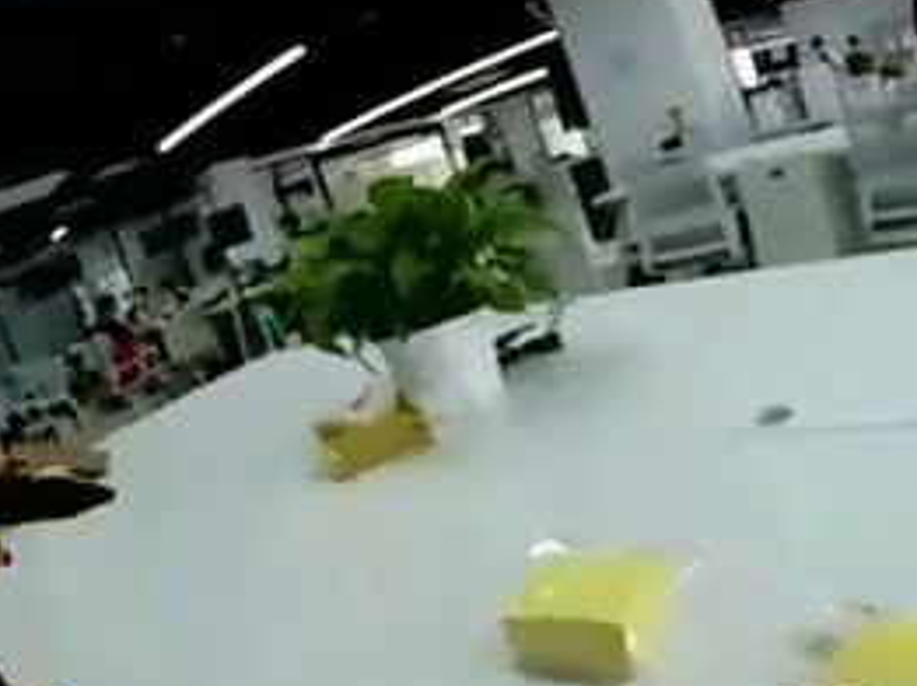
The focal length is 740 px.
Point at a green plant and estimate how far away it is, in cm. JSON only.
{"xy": [425, 257], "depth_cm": 90.5}
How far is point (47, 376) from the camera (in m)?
5.67
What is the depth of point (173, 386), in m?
5.99
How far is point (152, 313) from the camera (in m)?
5.99
